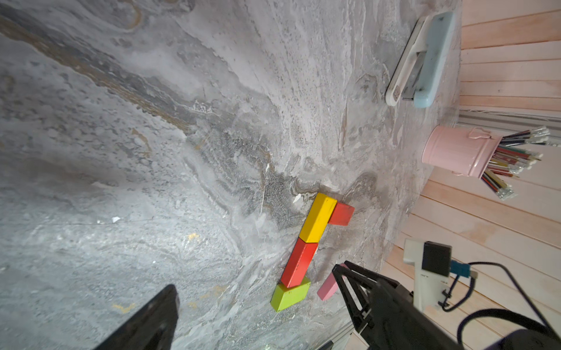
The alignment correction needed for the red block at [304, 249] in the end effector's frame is 1.4 inches right and 3.8 inches down.
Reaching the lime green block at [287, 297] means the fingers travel 0.6 inches right, 6.1 inches down and 4.0 inches forward.
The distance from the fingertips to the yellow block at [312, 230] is 6.0 inches.
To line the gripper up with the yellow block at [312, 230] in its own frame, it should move 1.8 inches right and 2.8 inches down.
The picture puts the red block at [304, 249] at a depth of 9.6 inches.
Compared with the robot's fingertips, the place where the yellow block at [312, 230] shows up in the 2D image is higher.
